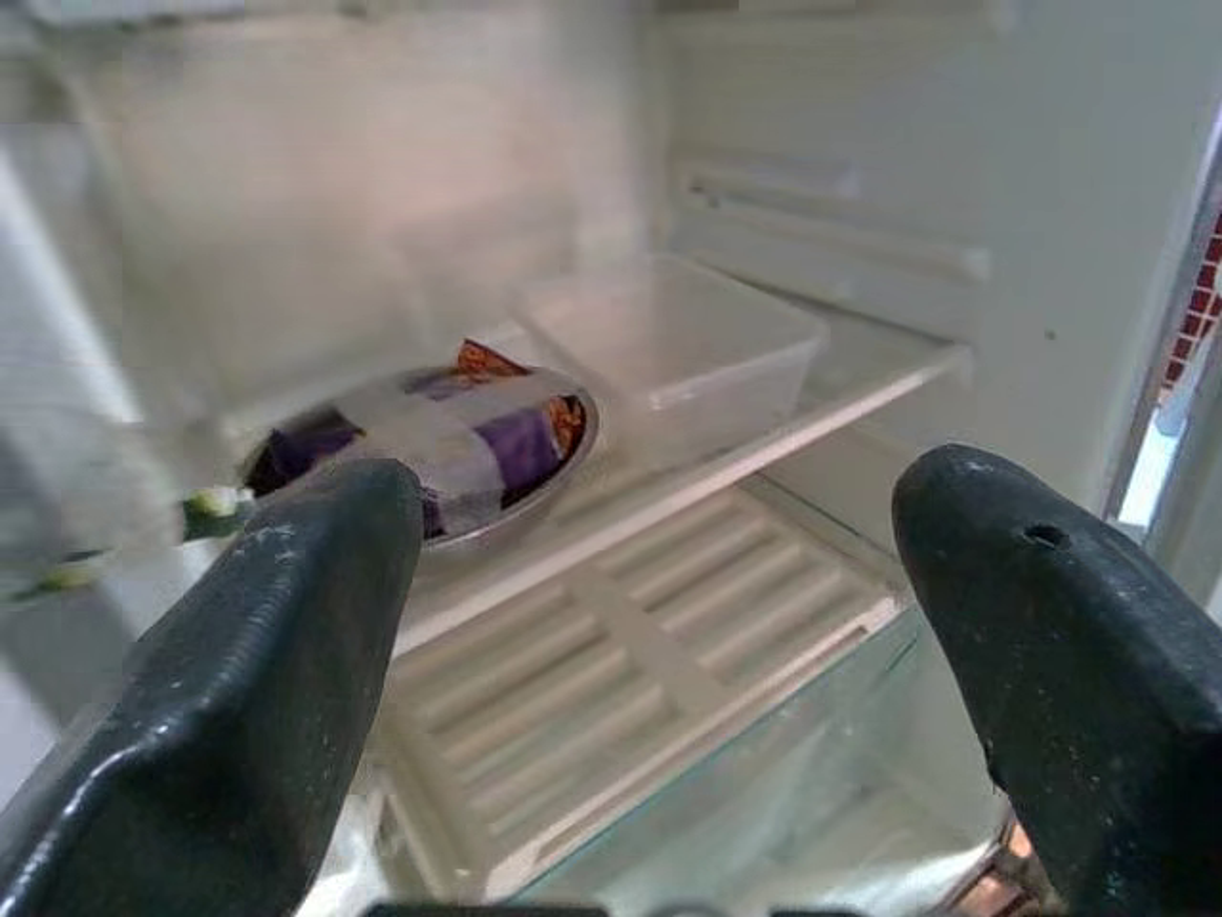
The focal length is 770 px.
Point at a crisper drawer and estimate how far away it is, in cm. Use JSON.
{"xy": [531, 725], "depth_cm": 42.9}
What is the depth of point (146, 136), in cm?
38.8
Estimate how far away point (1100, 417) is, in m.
0.381
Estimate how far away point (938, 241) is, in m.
0.411
